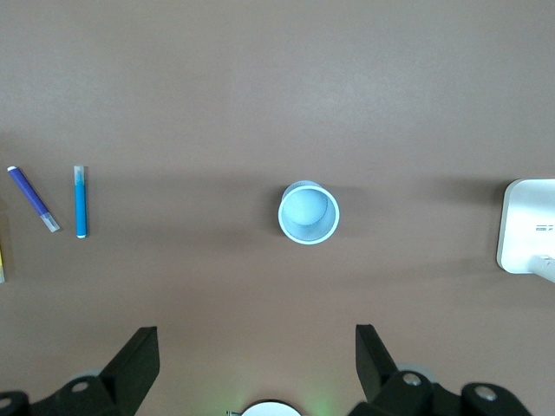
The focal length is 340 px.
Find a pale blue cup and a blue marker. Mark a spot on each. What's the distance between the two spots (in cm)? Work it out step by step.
Pale blue cup: pixel (309, 210), depth ≈ 58.4 cm
Blue marker: pixel (16, 173), depth ≈ 58.2 cm
Offset in the image plane ≈ 51.7 cm
Depth offset = 58.4 - 58.2 = 0.2 cm
Straight-line distance = √(offset in the image plane² + depth offset²) = √(51.7² + 0.2²) = 51.7 cm
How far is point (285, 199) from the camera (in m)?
0.52
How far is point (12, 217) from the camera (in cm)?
61.3
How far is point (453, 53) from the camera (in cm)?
52.8
